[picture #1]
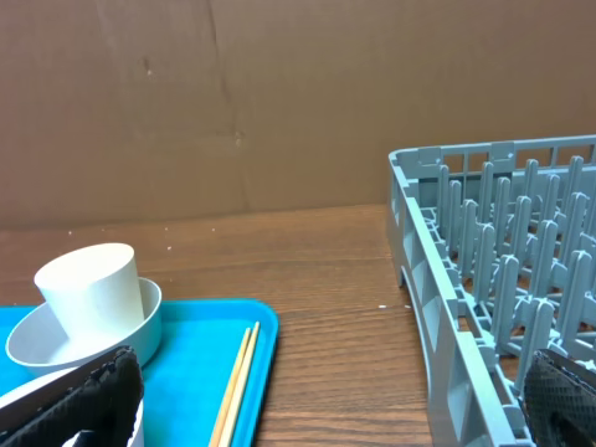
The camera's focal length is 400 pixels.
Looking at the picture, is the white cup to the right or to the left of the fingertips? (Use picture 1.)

Left

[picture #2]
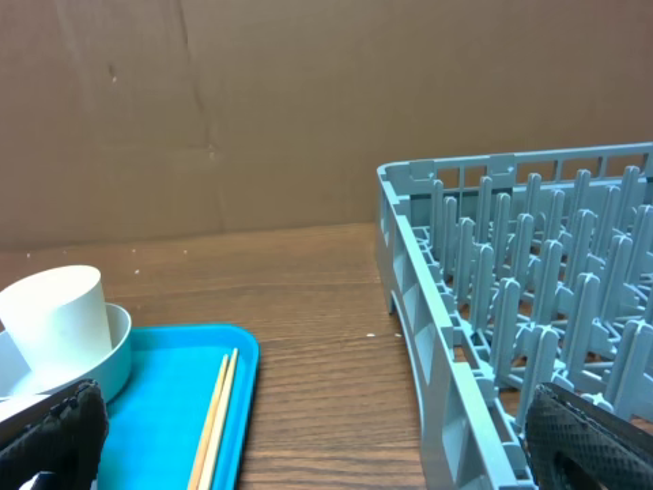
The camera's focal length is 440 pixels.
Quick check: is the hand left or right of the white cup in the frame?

Right

